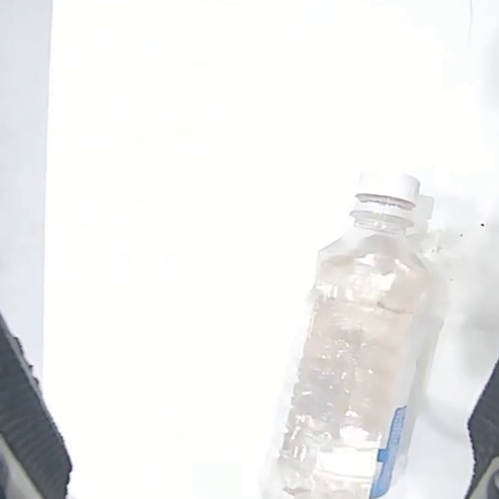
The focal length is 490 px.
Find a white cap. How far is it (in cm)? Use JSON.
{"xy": [401, 188], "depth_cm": 22.6}
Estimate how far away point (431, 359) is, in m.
0.265
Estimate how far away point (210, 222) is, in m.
0.307
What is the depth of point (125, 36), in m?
0.320
